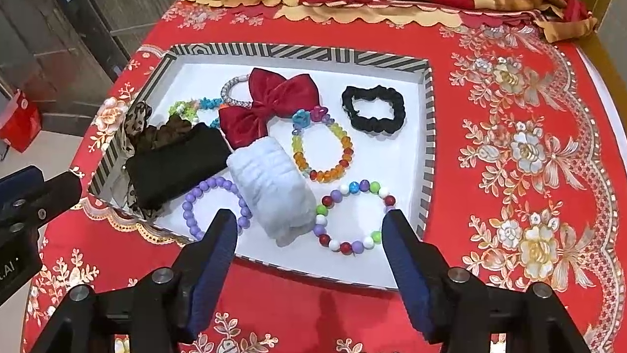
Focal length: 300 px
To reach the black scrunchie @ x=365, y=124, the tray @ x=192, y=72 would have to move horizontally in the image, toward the right.
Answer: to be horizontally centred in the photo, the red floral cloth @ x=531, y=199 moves left.
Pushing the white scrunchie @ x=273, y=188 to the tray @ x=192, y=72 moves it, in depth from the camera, farther
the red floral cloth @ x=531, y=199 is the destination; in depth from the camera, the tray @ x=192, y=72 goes closer
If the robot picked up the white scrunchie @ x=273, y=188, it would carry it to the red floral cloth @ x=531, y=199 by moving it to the right in the frame.
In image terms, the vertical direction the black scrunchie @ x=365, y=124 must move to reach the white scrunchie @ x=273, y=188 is down.
